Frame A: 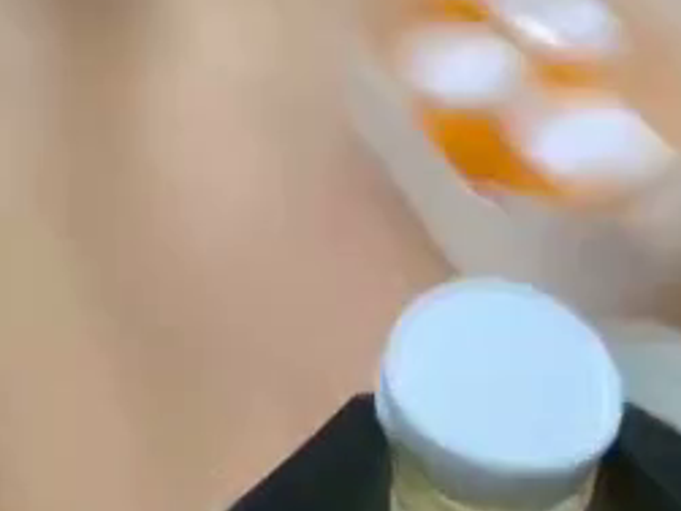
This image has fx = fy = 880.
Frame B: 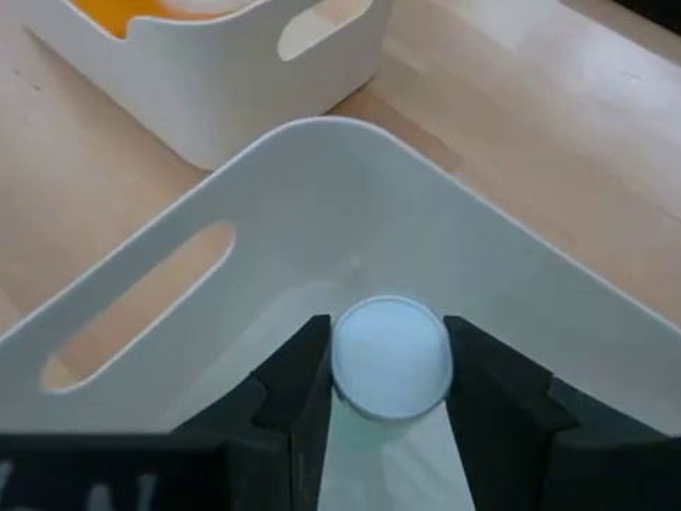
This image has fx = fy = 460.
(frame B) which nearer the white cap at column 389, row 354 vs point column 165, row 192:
white cap at column 389, row 354
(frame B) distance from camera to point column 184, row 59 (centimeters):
15.3
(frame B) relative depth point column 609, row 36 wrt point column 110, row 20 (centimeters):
10.1
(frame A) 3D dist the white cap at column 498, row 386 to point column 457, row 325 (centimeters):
0.9
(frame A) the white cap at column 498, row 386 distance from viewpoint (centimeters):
9.1
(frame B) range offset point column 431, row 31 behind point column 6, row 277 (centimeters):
9.9
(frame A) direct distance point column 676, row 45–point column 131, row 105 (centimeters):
27.2
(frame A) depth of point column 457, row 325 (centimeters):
9.6
